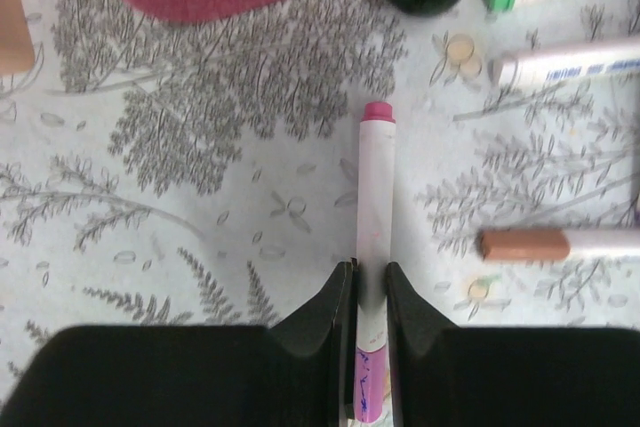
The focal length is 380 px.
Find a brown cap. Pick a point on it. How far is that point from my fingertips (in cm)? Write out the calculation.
Where the fingertips would meet: pixel (371, 265), depth ≈ 14.9 cm
Brown cap: pixel (512, 245), depth ≈ 14.4 cm
Forward = object depth - fingertip depth = 14.4 - 14.9 = -0.5 cm
Right of the fingertips ≈ 5.3 cm
Down from the fingertips ≈ -0.8 cm
Distance = √(forward² + right² + down²) = √((-0.5)² + 5.3² + (-0.8)²) = 5.4 cm
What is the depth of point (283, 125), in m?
0.147
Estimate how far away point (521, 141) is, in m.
0.147
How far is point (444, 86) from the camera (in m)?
0.145
